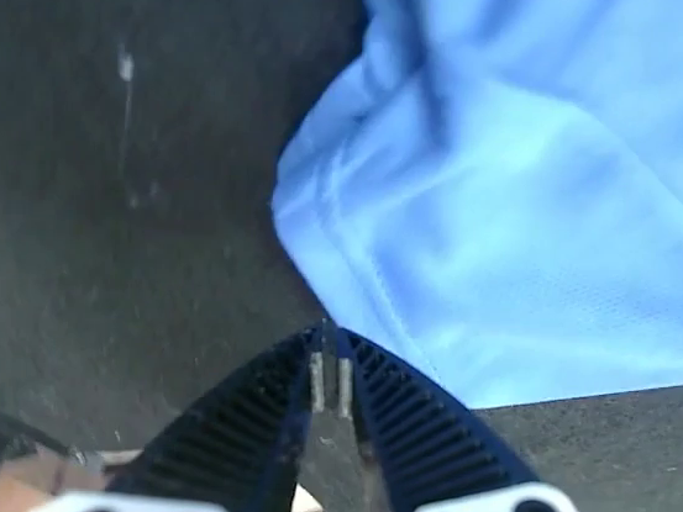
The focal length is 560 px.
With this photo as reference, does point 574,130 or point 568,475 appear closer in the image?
point 574,130

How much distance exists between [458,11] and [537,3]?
1.6 centimetres

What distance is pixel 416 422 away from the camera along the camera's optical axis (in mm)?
98

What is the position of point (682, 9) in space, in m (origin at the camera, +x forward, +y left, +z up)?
(0.109, -0.067, 0.049)

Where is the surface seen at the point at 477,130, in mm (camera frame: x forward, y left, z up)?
(125, -30, 28)

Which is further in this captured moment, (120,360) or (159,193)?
(120,360)

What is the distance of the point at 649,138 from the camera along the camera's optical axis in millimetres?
125

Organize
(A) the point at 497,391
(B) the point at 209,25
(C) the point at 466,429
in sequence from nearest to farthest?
(C) the point at 466,429
(B) the point at 209,25
(A) the point at 497,391

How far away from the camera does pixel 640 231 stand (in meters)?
0.138

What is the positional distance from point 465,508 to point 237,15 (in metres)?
0.104

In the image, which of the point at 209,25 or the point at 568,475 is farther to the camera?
the point at 568,475

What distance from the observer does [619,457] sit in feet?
0.623

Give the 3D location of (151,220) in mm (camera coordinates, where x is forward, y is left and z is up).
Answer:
(156, 52, 10)

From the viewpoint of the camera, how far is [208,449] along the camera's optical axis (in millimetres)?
91

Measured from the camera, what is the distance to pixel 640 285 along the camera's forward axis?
146mm

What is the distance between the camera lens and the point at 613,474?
0.196 m

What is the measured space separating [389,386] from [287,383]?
0.065 ft

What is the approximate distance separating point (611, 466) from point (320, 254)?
131 millimetres

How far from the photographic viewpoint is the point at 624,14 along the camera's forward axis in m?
0.111

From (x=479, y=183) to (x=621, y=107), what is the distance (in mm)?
34

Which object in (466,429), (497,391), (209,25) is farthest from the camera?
(497,391)

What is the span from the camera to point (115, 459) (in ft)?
0.769

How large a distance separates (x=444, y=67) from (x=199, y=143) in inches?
2.44
